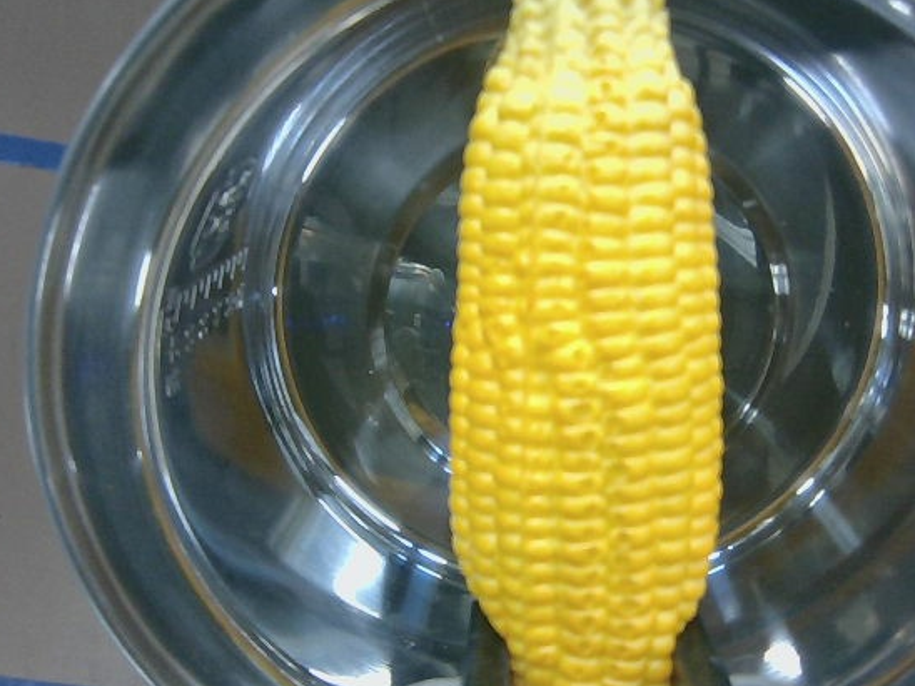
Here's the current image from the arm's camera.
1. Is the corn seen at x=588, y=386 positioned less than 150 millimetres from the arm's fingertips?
yes
